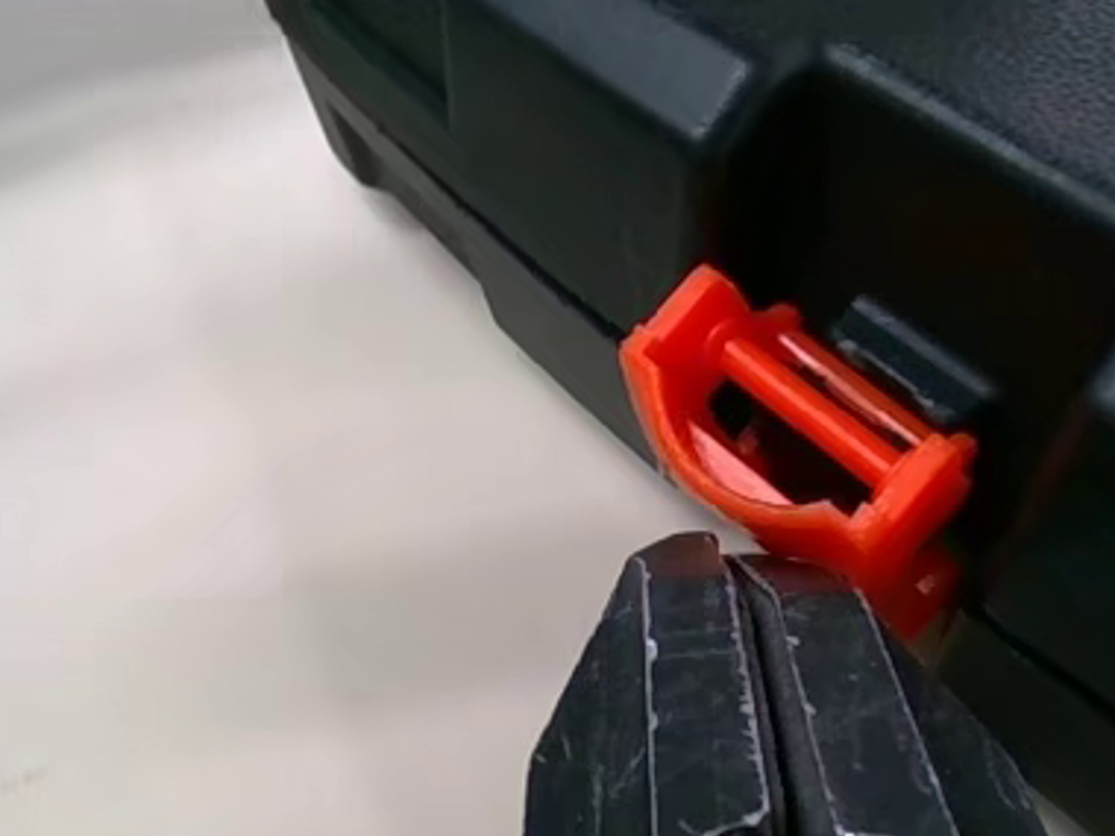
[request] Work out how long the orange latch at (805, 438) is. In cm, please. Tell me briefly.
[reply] Best guess, 3.5 cm.
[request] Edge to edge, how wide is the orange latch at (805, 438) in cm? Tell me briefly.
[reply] Somewhere near 1.7 cm.
